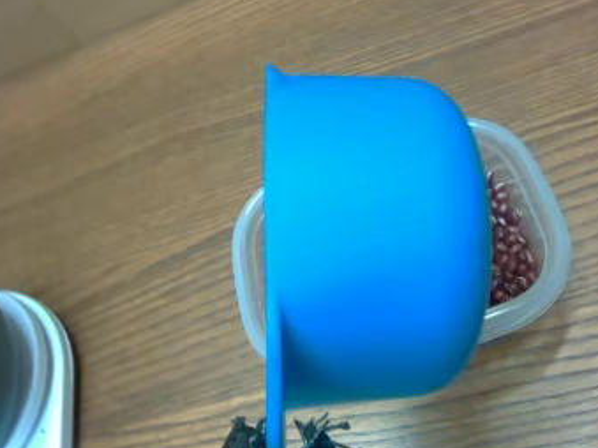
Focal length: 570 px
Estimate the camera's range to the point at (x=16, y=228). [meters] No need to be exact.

Its depth is about 0.47 m.

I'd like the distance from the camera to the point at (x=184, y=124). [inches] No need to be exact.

18 in or so.

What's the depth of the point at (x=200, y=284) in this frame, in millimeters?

That's 388 mm.

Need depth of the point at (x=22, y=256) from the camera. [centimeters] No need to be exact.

About 45 cm.

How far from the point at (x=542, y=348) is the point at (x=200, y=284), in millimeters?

216 mm or so.

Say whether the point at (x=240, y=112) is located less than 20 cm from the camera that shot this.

nope

